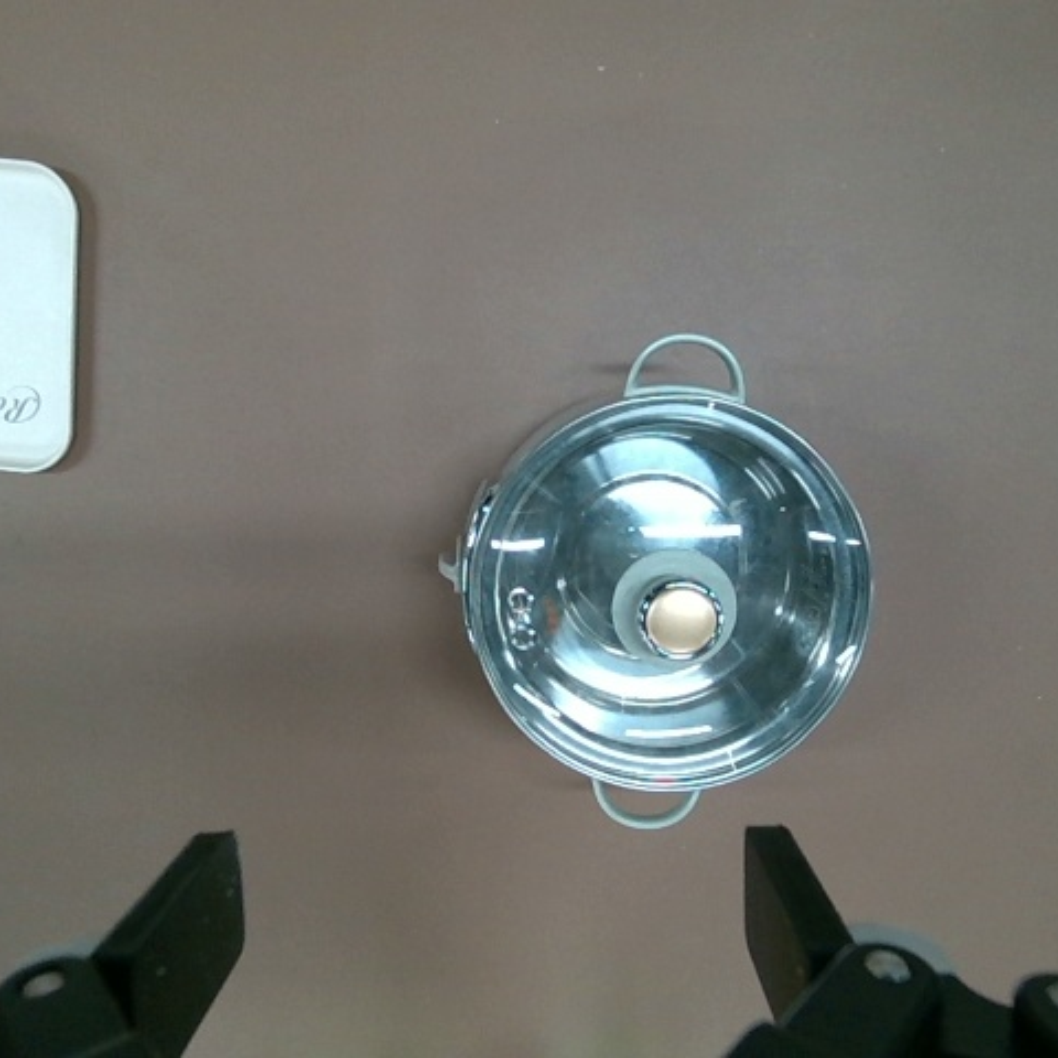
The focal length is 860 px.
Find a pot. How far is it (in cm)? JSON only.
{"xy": [660, 574], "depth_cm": 48.0}
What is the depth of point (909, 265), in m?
0.596
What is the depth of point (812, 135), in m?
0.586
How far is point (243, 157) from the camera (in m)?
0.594
